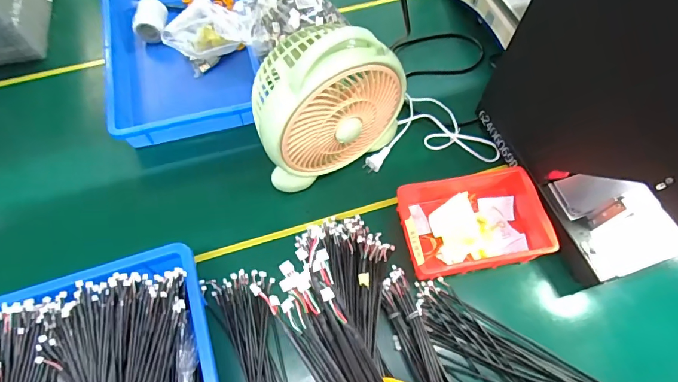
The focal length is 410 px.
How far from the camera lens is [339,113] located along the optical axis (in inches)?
20.26

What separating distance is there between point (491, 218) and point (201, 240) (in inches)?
19.19

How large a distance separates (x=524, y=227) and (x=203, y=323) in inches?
18.32

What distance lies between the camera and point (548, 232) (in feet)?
1.82

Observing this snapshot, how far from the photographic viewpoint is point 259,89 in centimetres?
50.4

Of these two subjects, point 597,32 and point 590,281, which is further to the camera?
point 590,281

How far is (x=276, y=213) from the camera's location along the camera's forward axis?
715 mm

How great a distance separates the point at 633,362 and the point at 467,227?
269mm

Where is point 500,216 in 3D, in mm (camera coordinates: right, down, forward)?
(246, 39, 619)

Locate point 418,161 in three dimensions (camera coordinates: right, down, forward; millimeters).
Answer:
(132, -48, 675)

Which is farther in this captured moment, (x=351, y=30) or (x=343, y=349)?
(x=351, y=30)

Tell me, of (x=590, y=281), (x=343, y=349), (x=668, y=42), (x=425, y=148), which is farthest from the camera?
(x=425, y=148)

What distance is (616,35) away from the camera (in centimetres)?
39.5

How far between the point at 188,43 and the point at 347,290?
51.0 centimetres

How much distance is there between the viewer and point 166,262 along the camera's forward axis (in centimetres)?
50.3

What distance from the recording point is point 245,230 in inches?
28.59

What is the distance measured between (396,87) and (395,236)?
0.703 feet

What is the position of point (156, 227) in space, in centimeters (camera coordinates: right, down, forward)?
(-30.9, 6.1, 68.8)

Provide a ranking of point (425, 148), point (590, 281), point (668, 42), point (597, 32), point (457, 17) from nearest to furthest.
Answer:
point (668, 42)
point (597, 32)
point (590, 281)
point (425, 148)
point (457, 17)

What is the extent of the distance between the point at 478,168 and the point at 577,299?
12.89 inches

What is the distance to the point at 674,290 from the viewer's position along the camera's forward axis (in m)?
0.58

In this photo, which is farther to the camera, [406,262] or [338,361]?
[406,262]

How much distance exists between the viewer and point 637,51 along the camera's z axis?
14.96 inches
